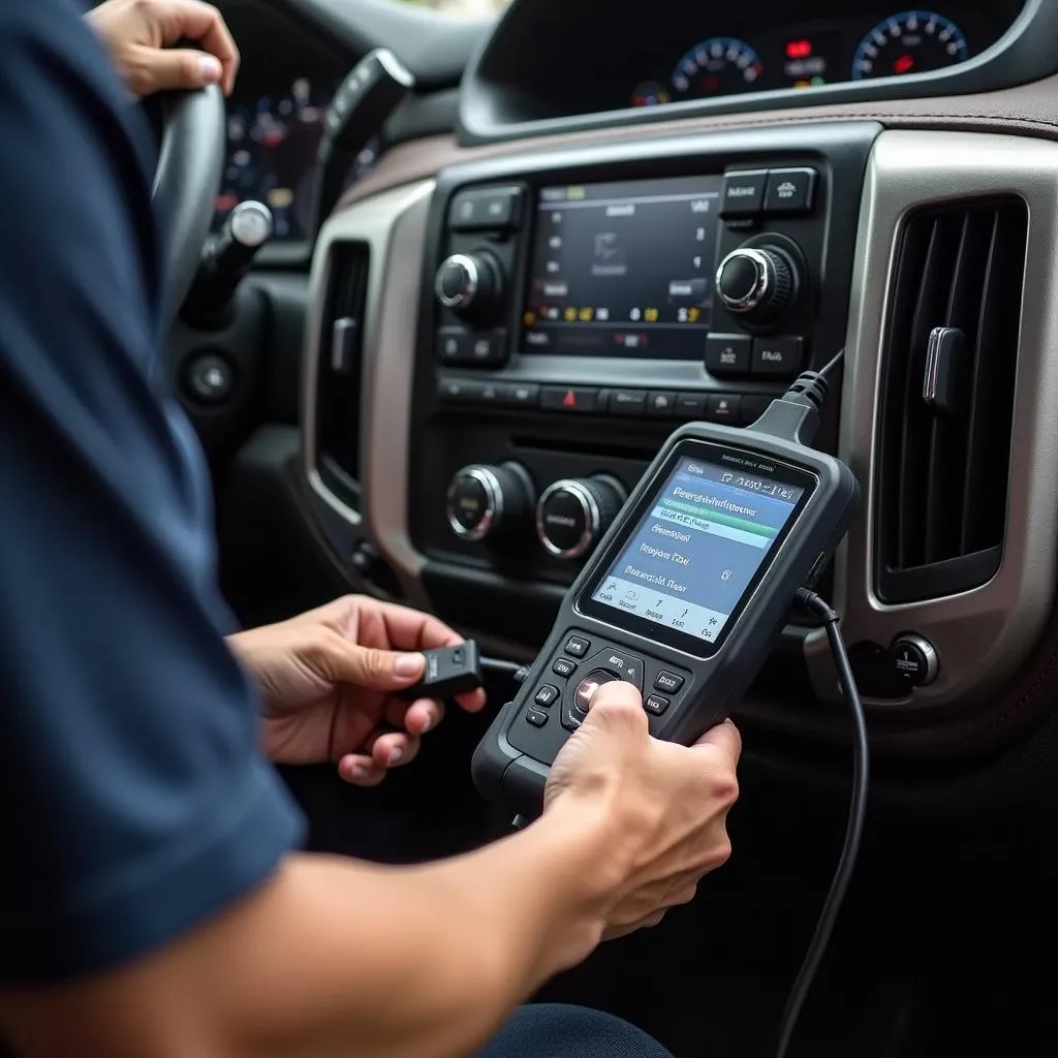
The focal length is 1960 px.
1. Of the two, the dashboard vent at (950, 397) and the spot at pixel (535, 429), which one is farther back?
the spot at pixel (535, 429)
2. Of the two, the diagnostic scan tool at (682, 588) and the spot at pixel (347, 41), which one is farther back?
the spot at pixel (347, 41)
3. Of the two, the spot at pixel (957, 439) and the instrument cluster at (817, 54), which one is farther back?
the instrument cluster at (817, 54)
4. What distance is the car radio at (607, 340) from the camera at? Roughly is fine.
approx. 1.03 meters
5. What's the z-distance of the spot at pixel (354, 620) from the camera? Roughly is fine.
approx. 1.01 meters
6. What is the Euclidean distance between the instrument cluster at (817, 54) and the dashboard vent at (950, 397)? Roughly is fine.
approx. 0.33 meters
